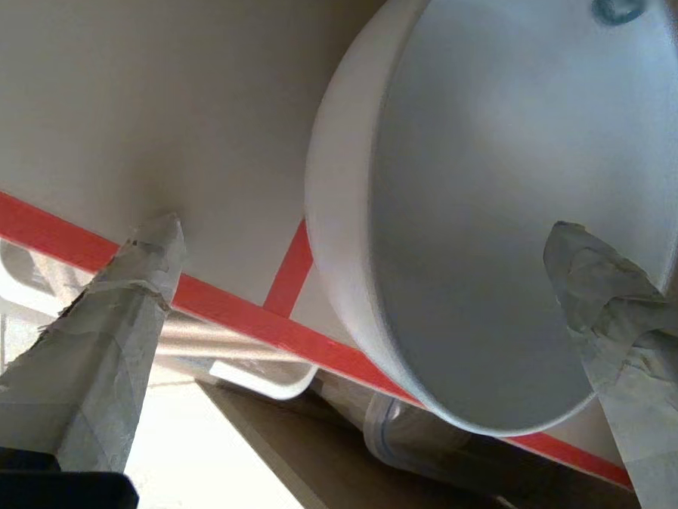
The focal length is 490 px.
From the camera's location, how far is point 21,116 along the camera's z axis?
105 mm

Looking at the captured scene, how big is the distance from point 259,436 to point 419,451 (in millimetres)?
158

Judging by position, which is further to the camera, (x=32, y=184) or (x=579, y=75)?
(x=579, y=75)

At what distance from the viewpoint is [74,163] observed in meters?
0.112

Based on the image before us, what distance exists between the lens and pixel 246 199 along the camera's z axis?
137 mm

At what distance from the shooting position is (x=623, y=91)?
140 millimetres

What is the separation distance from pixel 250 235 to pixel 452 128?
0.069 metres

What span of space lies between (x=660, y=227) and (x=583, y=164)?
0.028 meters

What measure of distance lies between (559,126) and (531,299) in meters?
0.053

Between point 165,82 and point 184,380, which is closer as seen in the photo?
point 165,82

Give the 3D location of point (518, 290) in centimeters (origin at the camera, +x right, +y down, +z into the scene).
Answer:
(5.5, 1.1, 15.1)

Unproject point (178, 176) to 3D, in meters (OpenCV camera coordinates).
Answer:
(-0.042, -0.020, 0.125)

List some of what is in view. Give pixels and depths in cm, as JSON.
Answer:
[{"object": "red strip", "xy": [29, 228], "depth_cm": 11.0}]

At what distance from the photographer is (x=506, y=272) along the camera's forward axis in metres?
0.154

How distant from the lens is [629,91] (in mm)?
139

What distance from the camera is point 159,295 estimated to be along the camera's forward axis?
0.100m

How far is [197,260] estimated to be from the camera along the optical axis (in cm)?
13.2

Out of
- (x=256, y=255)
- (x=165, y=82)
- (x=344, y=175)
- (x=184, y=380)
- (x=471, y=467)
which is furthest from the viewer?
(x=184, y=380)
